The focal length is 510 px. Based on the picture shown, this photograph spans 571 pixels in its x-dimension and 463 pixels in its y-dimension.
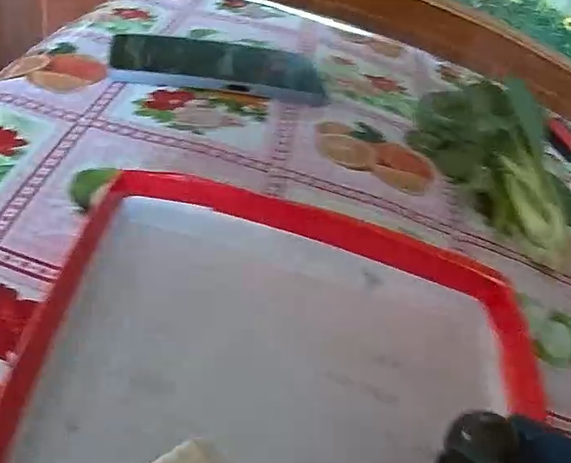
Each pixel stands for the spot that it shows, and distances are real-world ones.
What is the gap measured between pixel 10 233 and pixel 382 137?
0.27 meters

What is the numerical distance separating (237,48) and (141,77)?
100 millimetres

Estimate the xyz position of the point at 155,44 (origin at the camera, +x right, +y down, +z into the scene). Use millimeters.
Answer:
(-94, -152, 373)

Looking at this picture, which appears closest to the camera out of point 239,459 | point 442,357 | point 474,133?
point 239,459

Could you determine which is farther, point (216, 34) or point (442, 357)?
point (216, 34)

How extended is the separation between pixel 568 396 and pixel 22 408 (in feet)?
0.87

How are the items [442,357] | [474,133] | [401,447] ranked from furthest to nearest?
[474,133] > [442,357] > [401,447]

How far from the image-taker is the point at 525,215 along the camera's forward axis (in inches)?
12.27

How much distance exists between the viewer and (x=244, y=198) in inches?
8.96

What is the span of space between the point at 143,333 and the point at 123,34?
0.942 feet

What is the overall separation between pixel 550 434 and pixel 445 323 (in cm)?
10.7

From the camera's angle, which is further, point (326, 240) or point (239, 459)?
point (326, 240)

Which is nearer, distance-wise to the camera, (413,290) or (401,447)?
(401,447)

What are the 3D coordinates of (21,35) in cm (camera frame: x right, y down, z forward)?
(-65.3, -56.3, 114.4)

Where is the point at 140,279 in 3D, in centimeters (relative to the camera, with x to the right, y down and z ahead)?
(-6.1, 2.0, 20.7)

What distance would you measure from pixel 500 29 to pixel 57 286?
4.074 feet

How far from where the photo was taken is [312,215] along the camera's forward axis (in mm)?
232

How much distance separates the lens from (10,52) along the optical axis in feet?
3.85

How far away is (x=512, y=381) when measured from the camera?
211 millimetres

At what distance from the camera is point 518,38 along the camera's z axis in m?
1.11

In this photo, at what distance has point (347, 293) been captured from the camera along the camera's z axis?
0.24 meters

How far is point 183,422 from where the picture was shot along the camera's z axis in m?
0.17

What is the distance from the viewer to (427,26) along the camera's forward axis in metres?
1.10
